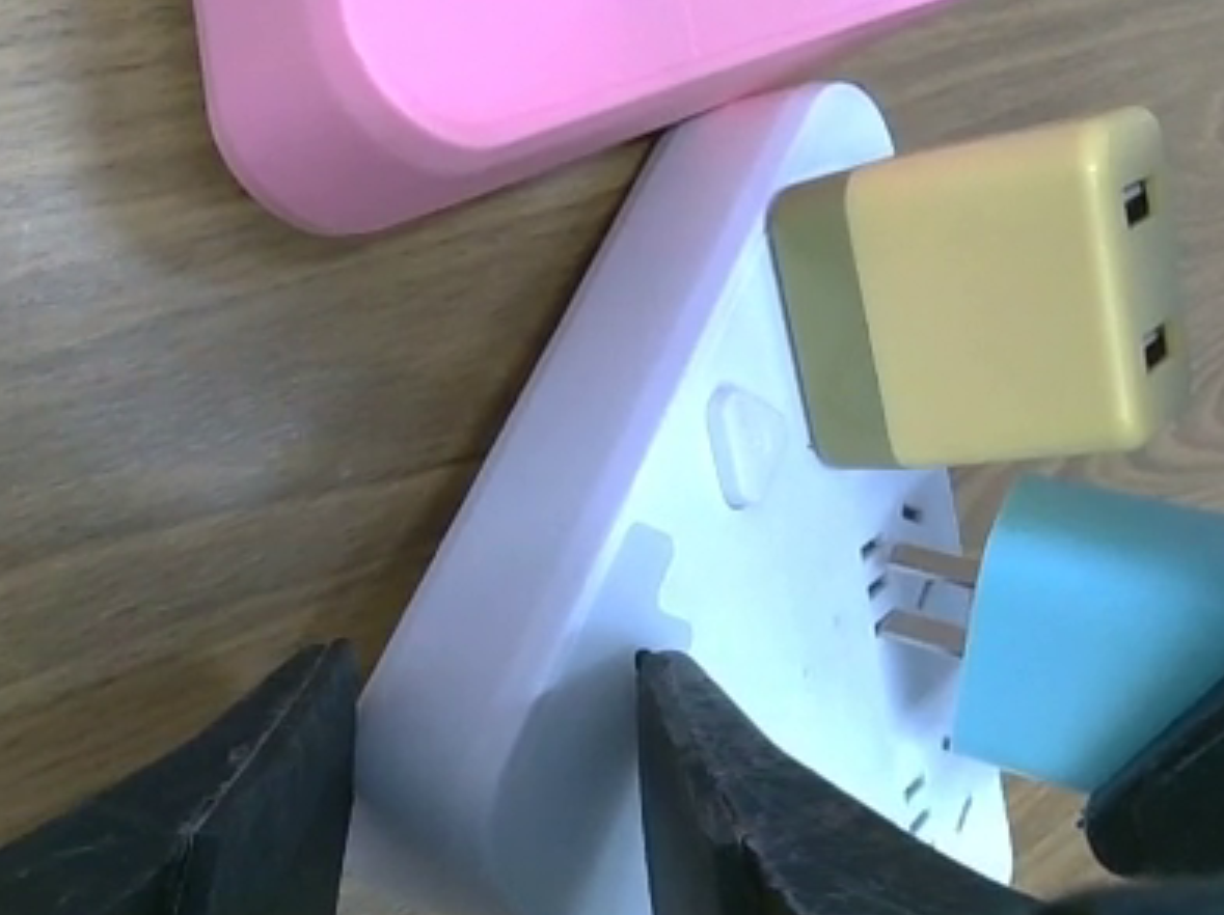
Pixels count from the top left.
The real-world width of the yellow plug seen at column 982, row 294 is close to 47 millimeters.
